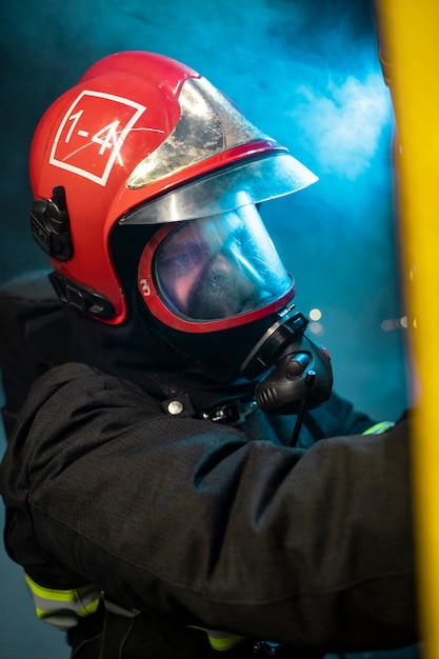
**Depth to the helmet side clip at x=53, y=225, please. Use m.**
1.29 m

**please estimate depth for the mask face seal at x=214, y=272
Use m.**
1.28 m

**i need the depth for the helmet number decal at x=94, y=136
Use m.**
1.27 m

**What distance separates the mask face seal at x=214, y=272 from the reflective stripe at x=63, y=603, in m?**
0.42 m

**Camera distance of the reflective stripe at x=63, y=603, in m?**
1.28 m

**what is distance between the helmet number decal at x=94, y=136 and the helmet side clip at x=53, y=225
Use m.**
0.11 m

